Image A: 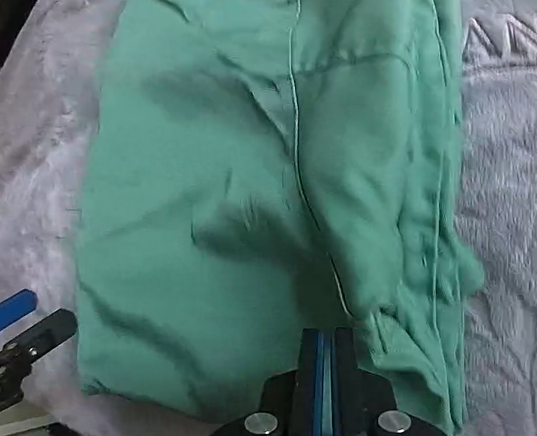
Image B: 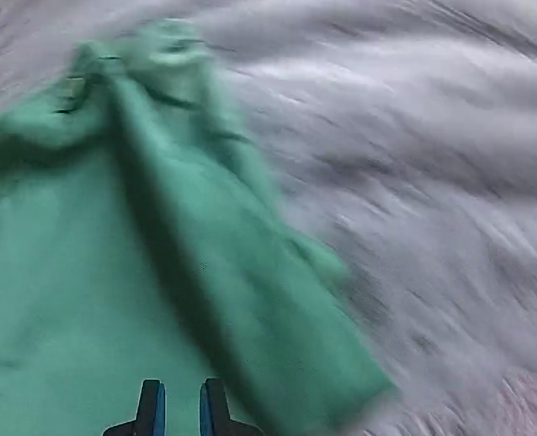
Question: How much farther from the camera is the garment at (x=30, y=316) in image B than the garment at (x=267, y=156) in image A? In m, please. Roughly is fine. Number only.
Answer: 0.03

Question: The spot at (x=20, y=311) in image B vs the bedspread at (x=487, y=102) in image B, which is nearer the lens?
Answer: bedspread at (x=487, y=102) in image B

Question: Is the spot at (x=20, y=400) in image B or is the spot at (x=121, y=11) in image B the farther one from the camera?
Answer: spot at (x=121, y=11) in image B

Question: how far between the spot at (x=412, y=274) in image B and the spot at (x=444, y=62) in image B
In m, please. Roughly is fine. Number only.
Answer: 0.12

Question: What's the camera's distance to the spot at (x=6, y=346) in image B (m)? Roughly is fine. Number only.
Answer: 0.22

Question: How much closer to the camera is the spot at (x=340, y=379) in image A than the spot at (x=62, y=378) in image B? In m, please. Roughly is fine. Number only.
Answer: 0.10

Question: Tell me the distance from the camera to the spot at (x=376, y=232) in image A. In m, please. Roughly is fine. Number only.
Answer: 0.13

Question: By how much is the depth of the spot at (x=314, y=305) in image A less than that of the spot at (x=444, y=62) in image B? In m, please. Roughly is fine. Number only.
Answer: 0.03

